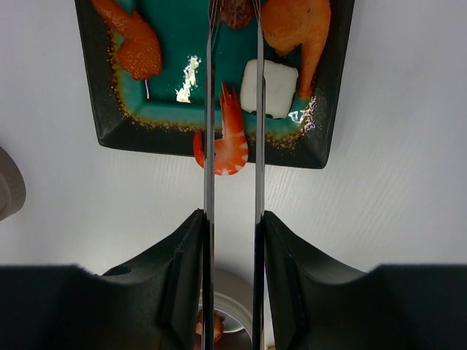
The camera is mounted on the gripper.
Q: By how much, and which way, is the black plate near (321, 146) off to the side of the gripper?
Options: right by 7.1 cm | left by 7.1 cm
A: right by 7.1 cm
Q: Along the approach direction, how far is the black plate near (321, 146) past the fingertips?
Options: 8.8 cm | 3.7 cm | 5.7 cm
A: 8.8 cm
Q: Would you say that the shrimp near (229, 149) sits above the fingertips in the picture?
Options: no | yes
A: yes
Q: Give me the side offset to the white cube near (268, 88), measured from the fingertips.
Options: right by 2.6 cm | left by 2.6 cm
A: right by 2.6 cm
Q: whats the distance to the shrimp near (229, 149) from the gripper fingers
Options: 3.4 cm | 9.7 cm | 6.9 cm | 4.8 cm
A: 9.7 cm
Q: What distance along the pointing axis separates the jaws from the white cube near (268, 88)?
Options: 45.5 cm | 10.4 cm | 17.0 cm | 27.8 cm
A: 10.4 cm
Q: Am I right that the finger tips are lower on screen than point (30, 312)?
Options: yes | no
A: no
